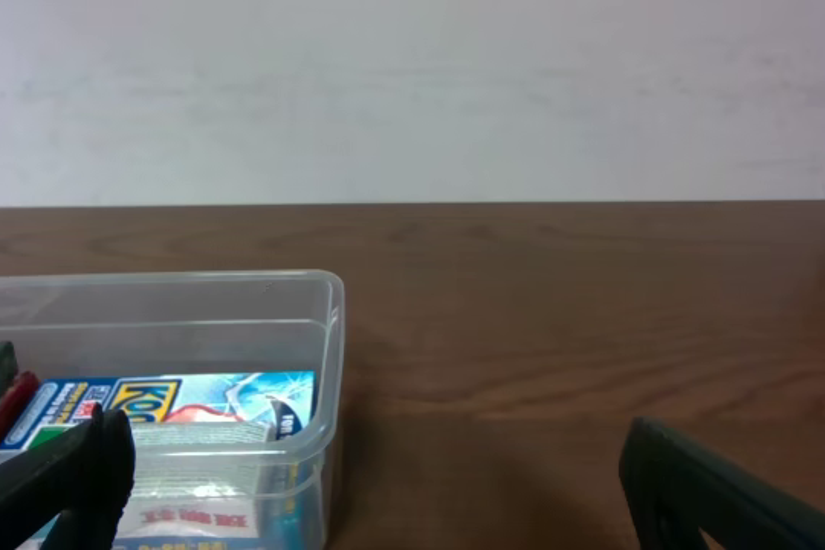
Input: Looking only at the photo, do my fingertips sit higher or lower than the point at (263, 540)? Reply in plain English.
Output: In the photo, the fingertips appear higher than the point at (263, 540).
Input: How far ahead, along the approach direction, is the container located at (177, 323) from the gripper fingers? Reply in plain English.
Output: Still 18.8 cm.
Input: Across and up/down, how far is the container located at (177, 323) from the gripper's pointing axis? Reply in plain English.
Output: The gripper should go 12.1 cm left and 8.1 cm down.
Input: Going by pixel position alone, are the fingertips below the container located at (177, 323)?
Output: Yes.
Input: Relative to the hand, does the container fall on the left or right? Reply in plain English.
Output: That's left.
